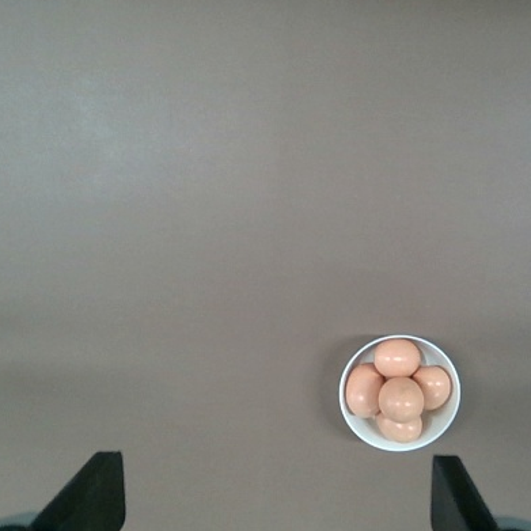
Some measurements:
To widen the gripper's gap from the bowl at <436, 421>, is a move to the left or to the right needed?
Left.
Would the brown egg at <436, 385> need to move right to be level horizontally with the gripper, the gripper staying put? (yes/no)
No.
